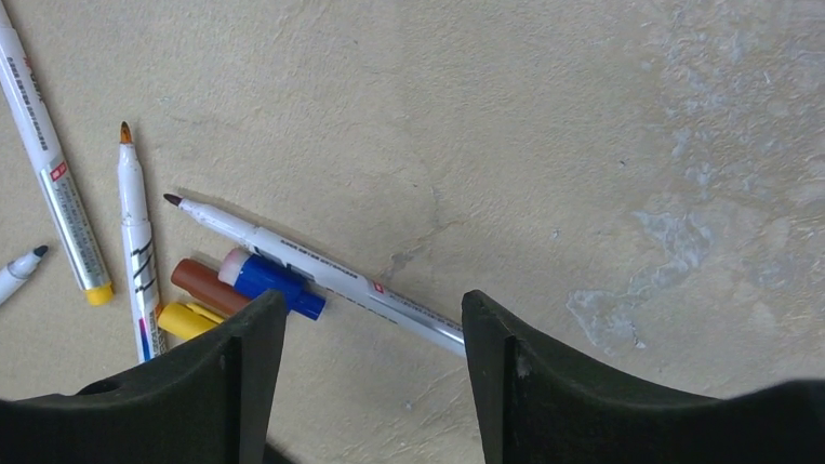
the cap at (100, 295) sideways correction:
Left by 4.2 in.
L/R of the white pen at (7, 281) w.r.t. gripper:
Left.
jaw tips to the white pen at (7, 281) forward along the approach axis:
0.9 in.
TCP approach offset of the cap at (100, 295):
0.7 in.
